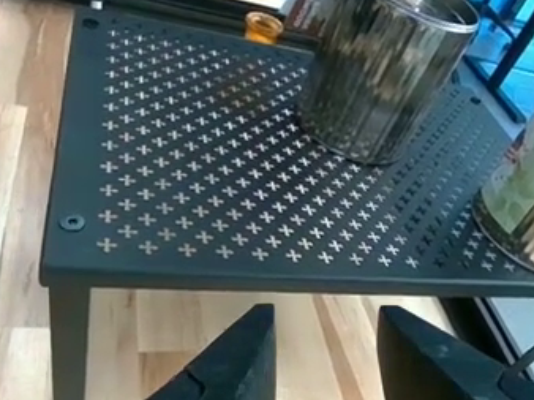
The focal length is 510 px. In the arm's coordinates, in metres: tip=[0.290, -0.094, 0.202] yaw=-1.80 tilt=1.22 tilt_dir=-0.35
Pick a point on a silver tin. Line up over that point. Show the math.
Silver tin: at (400, 24)
Spot straight below the gripper: below the picture
Error right in the picture ≈ 0.045 m
Error up in the picture ≈ 0.190 m
Picture right, in the arm's axes = (cos(yaw), sin(yaw)) = (cos(-1.80), sin(-1.80)) = (-0.227, -0.974)
Picture up, in the arm's axes = (-sin(yaw), cos(yaw)) = (0.974, -0.227)
Move = error right · picture right + error up · picture up = 0.045 · (-0.227, -0.974) + 0.190 · (0.974, -0.227) = (0.175, -0.087) m
Target = tip + move = (0.290, -0.094) + (0.175, -0.087) = (0.465, -0.181) m
Length of the move = √(0.175² + (-0.087)²) = 0.195 m
Already lined up (within 0.02 m)? 0.195 ≥ 0.02, so no
